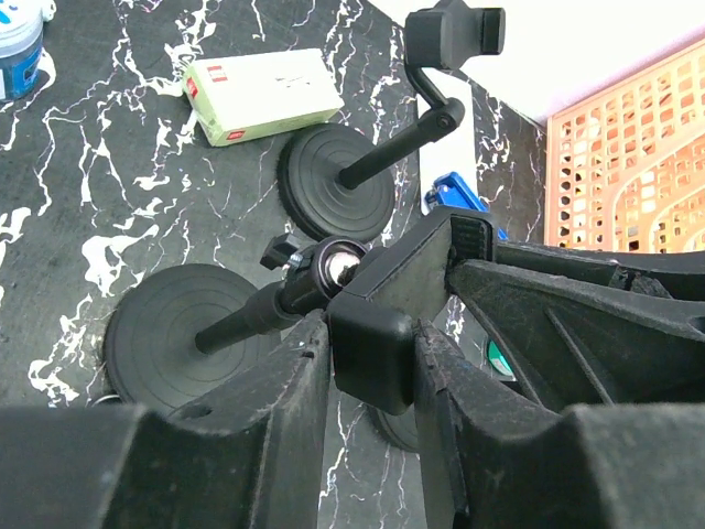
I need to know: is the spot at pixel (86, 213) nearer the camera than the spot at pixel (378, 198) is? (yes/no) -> Yes.
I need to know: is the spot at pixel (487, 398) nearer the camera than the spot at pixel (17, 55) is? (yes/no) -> Yes.
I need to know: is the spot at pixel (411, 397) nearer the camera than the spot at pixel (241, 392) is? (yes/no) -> No.
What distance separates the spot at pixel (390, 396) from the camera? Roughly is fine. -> Roughly 13 cm.
